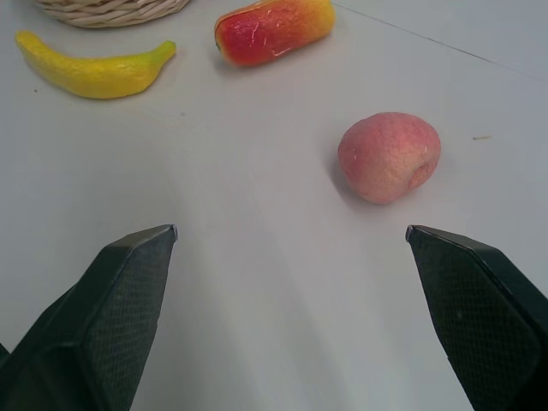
Query: How much farther into the scene does the peach located at column 390, row 155 lie than pixel column 521, row 293? Tell me briefly.
Result: Something like 13.7 centimetres.
Query: Give me the range from the camera to pixel column 163, row 216. Tell me briefly.
Result: Roughly 24.4 centimetres.
Query: What's nearer the camera in this picture, pixel column 212, row 257 or pixel column 94, row 104? Tell me briefly.
Result: Pretty sure it's pixel column 212, row 257.
Query: Need depth of pixel column 323, row 233 from the camera. Tell me briefly.
Result: 22.7 centimetres.
Query: I want to know how far the peach located at column 390, row 155 is from pixel column 521, row 293. Tell me briefly.
Result: Around 14.7 centimetres.
Query: Roughly how far is pixel column 212, row 257 from pixel column 163, row 216 in the actual scene? Tell me briefly.
Result: I get 5.0 centimetres.
Query: Report the depth value at pixel column 295, row 236. Tell me briefly.
Result: Close to 22.8 centimetres.
